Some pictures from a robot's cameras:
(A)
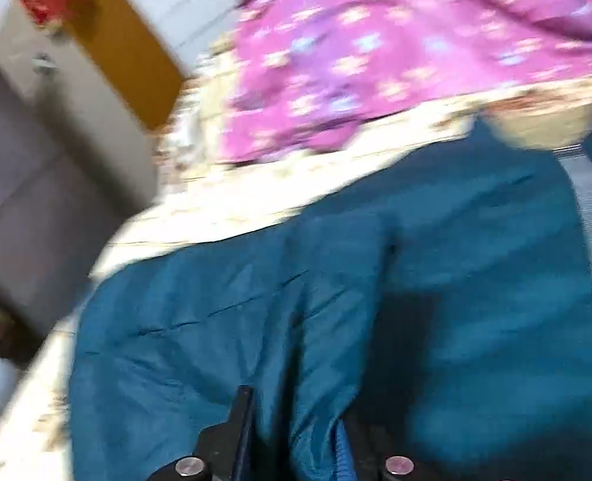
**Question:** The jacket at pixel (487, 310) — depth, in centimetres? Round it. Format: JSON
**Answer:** {"answer_cm": 15}

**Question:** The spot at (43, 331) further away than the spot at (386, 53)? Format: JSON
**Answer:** {"answer": true}

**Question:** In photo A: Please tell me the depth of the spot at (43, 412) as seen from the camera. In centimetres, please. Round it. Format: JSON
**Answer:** {"answer_cm": 35}

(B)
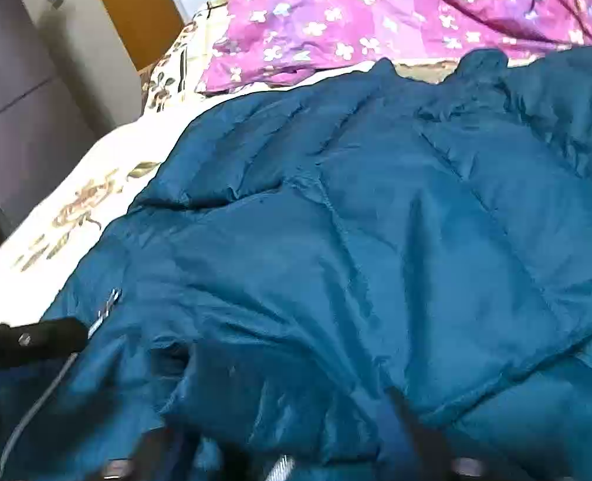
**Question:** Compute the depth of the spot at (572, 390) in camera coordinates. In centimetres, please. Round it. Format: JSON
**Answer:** {"answer_cm": 9}

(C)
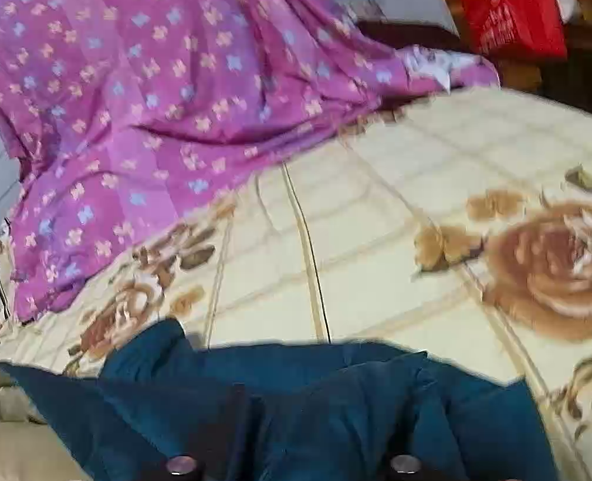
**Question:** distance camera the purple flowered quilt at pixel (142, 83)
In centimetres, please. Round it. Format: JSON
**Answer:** {"answer_cm": 82}

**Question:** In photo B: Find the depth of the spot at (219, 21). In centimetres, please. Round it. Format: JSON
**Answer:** {"answer_cm": 88}

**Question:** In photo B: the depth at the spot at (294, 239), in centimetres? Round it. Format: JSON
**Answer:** {"answer_cm": 20}

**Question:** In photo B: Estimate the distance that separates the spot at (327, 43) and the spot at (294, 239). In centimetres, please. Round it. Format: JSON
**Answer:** {"answer_cm": 61}

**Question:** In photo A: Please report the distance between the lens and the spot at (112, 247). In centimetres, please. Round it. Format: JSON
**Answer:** {"answer_cm": 65}

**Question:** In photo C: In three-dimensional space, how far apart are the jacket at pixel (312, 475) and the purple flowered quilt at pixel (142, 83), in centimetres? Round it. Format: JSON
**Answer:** {"answer_cm": 97}

